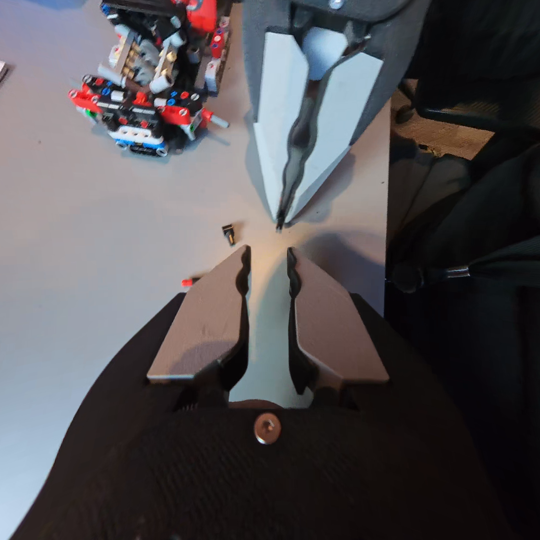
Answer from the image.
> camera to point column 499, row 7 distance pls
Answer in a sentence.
The range from the camera to point column 499, row 7 is 183 millimetres.
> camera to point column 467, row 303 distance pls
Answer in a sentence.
The range from the camera to point column 467, row 303 is 171 millimetres.
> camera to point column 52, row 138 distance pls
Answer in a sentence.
The range from the camera to point column 52, row 138 is 186 millimetres.
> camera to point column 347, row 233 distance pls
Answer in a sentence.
The range from the camera to point column 347, row 233 is 183 millimetres.
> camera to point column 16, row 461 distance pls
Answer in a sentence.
The range from the camera to point column 16, row 461 is 137 millimetres.
